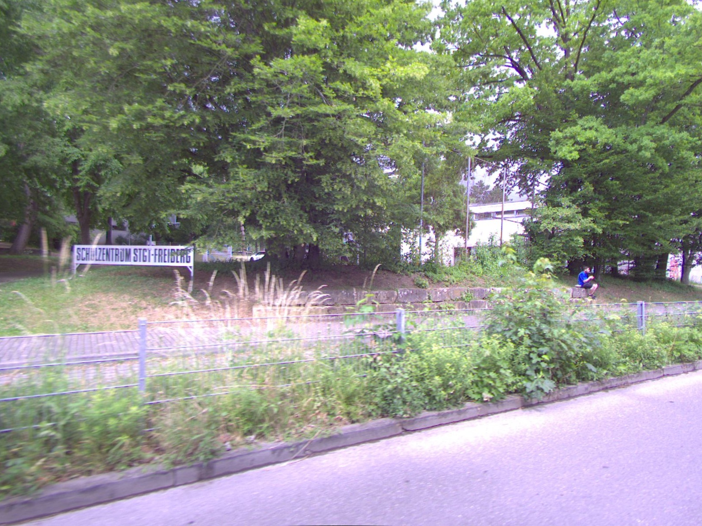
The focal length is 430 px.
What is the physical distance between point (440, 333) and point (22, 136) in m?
13.9

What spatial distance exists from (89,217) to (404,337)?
29220 millimetres

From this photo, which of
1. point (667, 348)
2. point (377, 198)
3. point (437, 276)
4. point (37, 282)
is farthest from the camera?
point (437, 276)

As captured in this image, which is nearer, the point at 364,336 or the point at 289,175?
the point at 364,336

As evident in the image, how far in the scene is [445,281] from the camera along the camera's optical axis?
13911 mm

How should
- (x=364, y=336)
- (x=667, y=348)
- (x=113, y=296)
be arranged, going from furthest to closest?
(x=113, y=296) → (x=667, y=348) → (x=364, y=336)

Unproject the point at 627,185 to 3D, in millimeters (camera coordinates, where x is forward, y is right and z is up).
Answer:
(17822, 11233, 3051)

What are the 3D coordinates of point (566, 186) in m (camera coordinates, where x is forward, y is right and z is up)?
(21.74, 10.71, 3.69)

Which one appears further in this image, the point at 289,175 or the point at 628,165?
the point at 628,165

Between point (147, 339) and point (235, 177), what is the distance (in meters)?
4.36

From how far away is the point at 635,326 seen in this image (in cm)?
715

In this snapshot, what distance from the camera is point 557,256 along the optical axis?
60.0 feet

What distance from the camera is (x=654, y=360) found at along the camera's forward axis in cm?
667

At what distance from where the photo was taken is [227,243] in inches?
392

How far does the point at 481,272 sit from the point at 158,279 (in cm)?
1108

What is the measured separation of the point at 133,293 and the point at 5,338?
340 cm

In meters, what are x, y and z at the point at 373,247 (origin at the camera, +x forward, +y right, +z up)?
(12.12, 0.63, 0.42)

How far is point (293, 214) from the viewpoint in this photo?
32.3 feet

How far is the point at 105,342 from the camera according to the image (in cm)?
698

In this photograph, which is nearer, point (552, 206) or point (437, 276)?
point (437, 276)

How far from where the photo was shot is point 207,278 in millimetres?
11664

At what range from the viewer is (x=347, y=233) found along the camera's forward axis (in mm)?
13296

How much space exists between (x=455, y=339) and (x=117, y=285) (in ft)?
30.0
